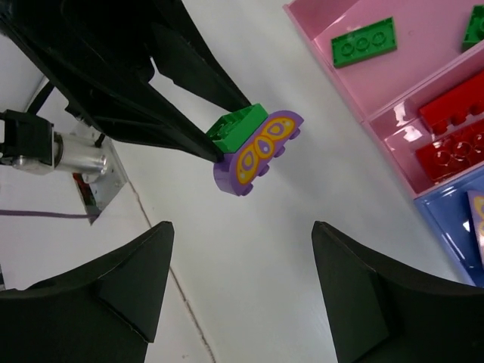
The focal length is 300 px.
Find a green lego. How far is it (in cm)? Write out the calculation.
Position in the image: (375, 39)
Edge pixels: (359, 28), (368, 58)
Size in pixels = sqrt((368 - 359)^2 + (58 - 28)^2) = 31 px
Actual size ≈ 3.4 cm
Depth = focal length * actual size / size in pixels = 300 * 3.4 / 31 = 32.9 cm
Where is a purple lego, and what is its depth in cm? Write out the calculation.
Position in the image: (234, 174)
Edge pixels: (221, 189), (296, 114)
Size in pixels = sqrt((296 - 221)^2 + (189 - 114)^2) = 106 px
Actual size ≈ 6.5 cm
Depth = focal length * actual size / size in pixels = 300 * 6.5 / 106 = 18.4 cm
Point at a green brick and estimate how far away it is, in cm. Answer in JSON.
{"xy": [470, 39], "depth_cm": 25.9}
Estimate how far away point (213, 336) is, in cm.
39.6
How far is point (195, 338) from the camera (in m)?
0.41
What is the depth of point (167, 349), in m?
0.43
